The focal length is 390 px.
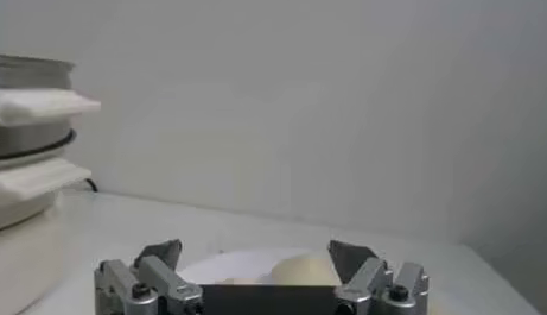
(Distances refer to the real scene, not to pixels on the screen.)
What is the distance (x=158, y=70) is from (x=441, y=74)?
425mm

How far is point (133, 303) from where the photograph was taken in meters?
0.135

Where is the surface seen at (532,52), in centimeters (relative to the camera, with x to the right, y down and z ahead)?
(35.1, -14.2, 56.0)

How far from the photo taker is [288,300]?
15.9 cm

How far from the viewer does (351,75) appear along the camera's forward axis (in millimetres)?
584

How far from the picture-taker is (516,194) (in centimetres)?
60.7

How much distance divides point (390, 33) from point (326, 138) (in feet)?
0.571

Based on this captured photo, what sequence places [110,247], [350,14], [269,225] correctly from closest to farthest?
[110,247] < [350,14] < [269,225]

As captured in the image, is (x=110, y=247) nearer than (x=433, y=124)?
Yes

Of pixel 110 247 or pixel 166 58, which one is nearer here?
pixel 110 247

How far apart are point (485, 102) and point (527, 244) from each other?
230mm

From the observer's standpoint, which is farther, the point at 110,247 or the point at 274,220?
the point at 274,220

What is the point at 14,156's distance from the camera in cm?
27.9

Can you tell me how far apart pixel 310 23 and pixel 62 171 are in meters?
0.405

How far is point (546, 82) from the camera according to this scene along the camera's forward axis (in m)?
0.568

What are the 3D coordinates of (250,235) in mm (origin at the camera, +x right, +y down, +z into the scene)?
(-34, 114, 566)

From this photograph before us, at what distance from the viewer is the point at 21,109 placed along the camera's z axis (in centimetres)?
24.5

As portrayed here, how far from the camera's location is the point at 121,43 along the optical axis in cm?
60.3

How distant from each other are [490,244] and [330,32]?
40.7cm

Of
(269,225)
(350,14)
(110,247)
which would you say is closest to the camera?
(110,247)

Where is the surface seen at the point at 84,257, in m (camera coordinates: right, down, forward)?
(-0.223, 0.118, 0.440)

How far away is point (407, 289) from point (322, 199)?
0.472 m

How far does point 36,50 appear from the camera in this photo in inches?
24.32
